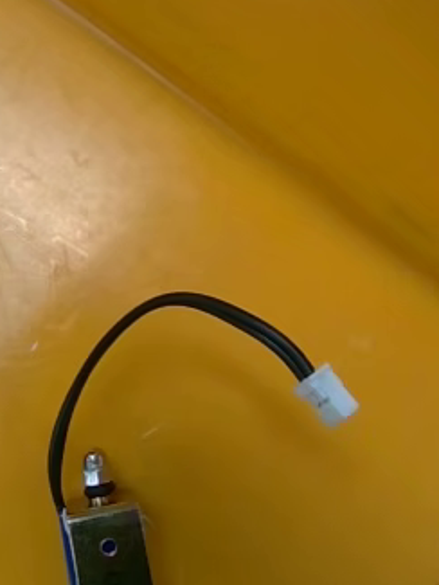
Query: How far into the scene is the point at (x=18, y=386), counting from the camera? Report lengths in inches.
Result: 5.3 in
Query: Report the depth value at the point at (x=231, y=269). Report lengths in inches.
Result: 5.7 in
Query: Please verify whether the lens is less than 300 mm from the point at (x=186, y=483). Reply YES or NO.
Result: YES
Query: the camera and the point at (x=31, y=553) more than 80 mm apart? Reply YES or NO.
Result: YES
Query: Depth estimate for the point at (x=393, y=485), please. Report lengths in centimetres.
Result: 14.6 cm
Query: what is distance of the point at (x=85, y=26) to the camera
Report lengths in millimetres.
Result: 145 mm
